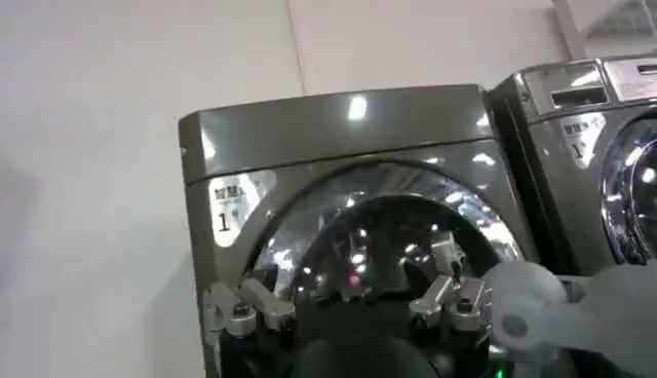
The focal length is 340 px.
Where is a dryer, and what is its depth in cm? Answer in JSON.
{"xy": [339, 181], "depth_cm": 59.4}
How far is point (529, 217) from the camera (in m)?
0.756
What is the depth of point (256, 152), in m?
0.596
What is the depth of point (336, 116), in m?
0.638
